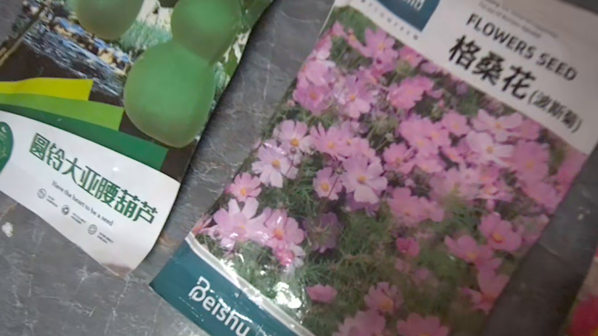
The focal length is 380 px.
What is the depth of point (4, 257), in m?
0.172
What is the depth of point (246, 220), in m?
0.146
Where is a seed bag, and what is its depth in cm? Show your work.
Pixel: (345, 263)
Edge pixels: (275, 109), (516, 259)
Span in pixels = sqrt((516 - 275)^2 + (259 - 109)^2) = 284 px
Actual span ≈ 10.3 cm
Depth = focal length * actual span / span in pixels = 380 * 10.3 / 284 = 13.8 cm
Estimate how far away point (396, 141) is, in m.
0.142
